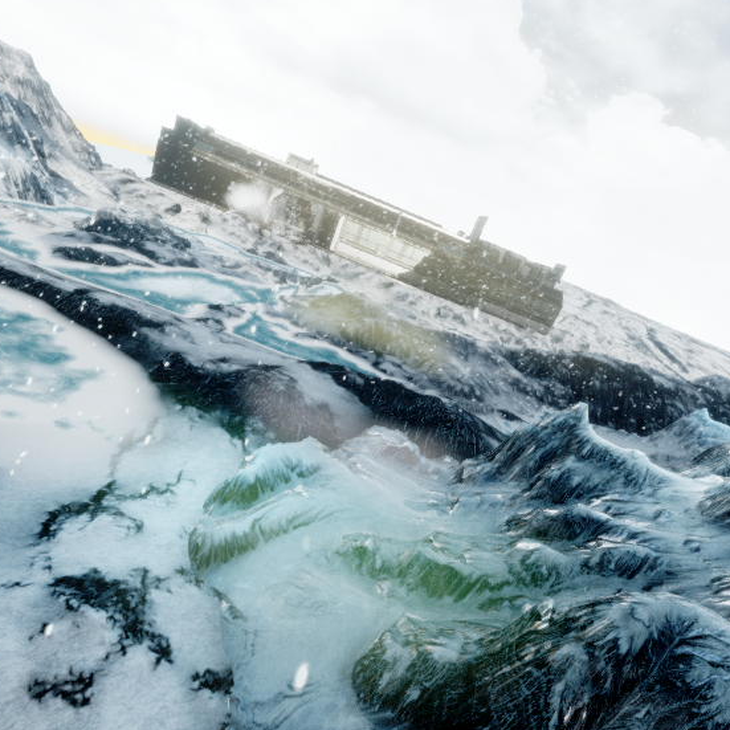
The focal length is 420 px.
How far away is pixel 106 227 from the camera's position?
1742cm

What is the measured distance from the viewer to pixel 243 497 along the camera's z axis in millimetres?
6525

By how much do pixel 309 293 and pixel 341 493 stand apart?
53.3ft

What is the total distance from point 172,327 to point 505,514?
31.3ft

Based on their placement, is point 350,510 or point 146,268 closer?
point 350,510

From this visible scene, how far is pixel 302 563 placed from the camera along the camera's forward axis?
572 centimetres

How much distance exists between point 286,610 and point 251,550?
3.47ft

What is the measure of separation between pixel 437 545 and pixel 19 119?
28.4 metres

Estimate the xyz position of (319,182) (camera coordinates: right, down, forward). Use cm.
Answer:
(-355, -1433, 3356)

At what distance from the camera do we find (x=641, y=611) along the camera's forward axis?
118 inches

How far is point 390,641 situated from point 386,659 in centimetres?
19

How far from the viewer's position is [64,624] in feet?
13.5

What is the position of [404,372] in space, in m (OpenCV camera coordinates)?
(1.48, 0.31, 15.92)

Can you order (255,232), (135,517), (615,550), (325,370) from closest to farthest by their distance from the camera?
(615,550), (135,517), (325,370), (255,232)

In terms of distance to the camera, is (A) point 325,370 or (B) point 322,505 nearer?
(B) point 322,505

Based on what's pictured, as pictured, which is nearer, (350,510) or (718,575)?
(718,575)

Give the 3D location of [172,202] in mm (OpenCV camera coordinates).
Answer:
(-12120, -10256, 26838)

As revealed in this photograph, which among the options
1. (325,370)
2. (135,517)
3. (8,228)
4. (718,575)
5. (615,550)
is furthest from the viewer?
(8,228)

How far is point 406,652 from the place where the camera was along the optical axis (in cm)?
421

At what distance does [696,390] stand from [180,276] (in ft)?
93.5

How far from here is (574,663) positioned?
3.00m

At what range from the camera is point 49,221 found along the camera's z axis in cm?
1647

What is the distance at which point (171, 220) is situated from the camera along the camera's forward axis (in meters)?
25.2
